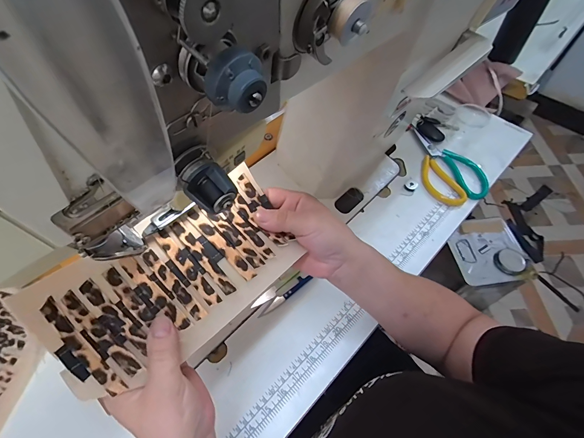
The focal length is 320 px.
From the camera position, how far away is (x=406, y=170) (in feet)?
1.812

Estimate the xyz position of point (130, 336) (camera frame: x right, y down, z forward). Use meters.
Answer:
(-0.126, 0.091, 0.245)

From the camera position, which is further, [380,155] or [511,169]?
[511,169]

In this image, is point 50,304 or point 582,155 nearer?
point 50,304

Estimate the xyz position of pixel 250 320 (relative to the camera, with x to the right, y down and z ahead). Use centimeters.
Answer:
(-5.6, 13.4, 41.8)

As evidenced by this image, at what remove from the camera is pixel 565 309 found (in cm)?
115.7

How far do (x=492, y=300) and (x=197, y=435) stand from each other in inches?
48.51

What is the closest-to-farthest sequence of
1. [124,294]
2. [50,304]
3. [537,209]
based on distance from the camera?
1. [50,304]
2. [124,294]
3. [537,209]

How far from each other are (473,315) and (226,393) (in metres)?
0.301

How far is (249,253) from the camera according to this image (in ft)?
0.924

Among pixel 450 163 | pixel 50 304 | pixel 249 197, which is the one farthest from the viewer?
pixel 450 163

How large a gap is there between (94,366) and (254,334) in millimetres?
210

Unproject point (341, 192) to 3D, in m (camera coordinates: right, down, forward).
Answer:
(0.081, -0.043, 0.519)

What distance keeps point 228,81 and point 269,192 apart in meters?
0.212

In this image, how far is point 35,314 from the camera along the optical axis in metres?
0.212

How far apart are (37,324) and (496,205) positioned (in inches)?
63.20

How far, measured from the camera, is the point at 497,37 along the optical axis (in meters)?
0.688

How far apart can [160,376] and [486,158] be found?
0.594m

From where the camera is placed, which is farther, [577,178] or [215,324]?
[577,178]

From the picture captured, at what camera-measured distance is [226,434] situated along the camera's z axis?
35.1 cm

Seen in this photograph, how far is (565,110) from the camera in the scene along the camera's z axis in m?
1.537

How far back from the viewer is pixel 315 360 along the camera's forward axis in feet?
1.290

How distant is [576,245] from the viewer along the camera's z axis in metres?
1.278
